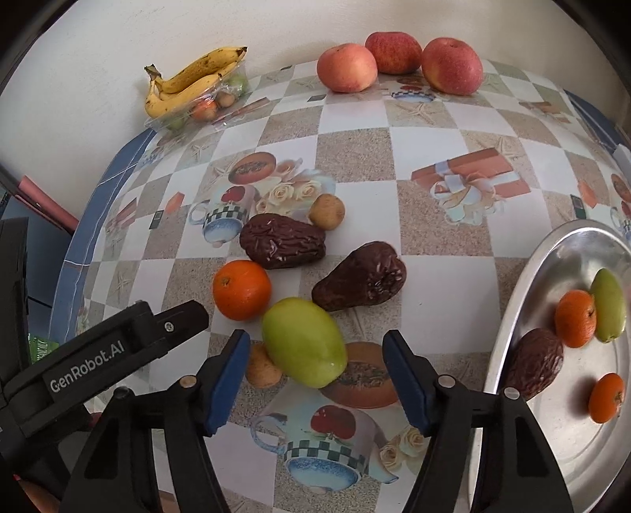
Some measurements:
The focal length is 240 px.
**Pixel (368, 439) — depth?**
I'd say 4.4 in.

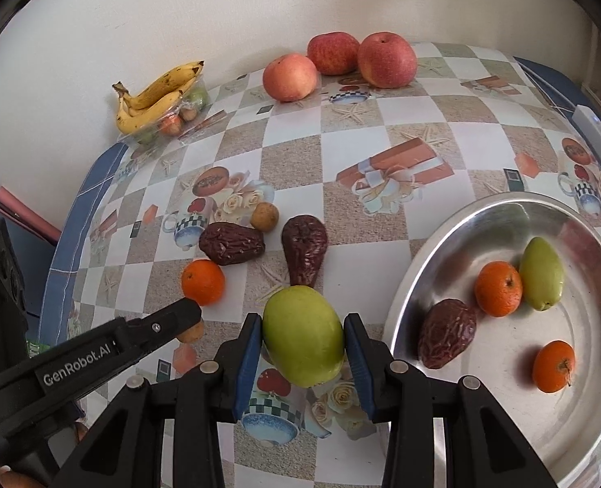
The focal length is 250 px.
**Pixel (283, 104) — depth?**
I'd say 11.8 in.

